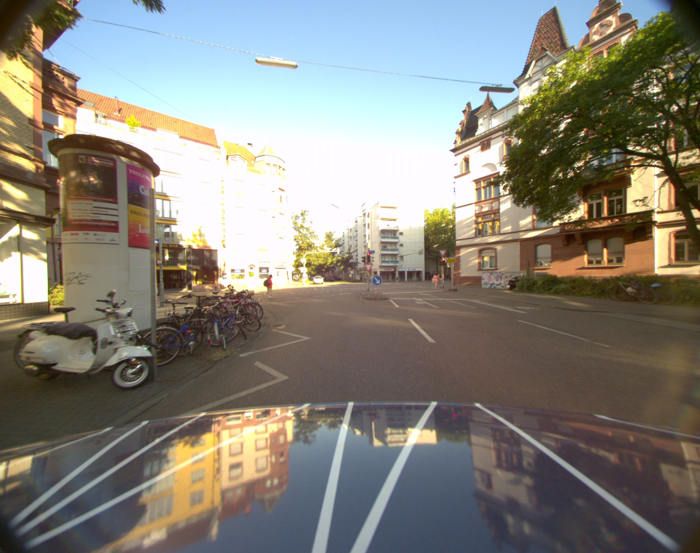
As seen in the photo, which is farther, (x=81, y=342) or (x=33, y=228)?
(x=33, y=228)

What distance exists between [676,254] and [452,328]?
22811mm

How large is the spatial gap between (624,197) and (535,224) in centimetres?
585

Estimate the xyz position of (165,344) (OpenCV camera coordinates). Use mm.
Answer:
(-3267, 1139, 4313)

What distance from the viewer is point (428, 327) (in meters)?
7.55

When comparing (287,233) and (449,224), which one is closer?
(287,233)

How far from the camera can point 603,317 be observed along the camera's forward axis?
30.5 ft

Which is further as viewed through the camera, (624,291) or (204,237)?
(204,237)

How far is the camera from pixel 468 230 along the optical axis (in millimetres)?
29385

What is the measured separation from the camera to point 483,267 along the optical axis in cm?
3314

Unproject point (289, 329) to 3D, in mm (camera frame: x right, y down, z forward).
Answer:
(-2015, 1623, 8033)

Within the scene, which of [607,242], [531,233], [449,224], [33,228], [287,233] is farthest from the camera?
[449,224]

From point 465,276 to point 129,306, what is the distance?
30.9m

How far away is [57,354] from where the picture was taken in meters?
3.31

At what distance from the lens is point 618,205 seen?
911 inches

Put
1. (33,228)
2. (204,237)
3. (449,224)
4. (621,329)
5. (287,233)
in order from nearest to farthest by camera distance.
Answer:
1. (621,329)
2. (33,228)
3. (204,237)
4. (287,233)
5. (449,224)

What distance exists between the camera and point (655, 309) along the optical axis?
10.1m

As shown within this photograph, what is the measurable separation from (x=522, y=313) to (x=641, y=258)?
55.3 feet

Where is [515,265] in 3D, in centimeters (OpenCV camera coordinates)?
(1692, -146, 2532)

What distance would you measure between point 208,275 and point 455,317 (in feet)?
110

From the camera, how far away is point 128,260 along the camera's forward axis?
4.98 m

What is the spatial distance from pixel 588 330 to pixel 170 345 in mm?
10763

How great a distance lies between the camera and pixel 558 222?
2232 cm
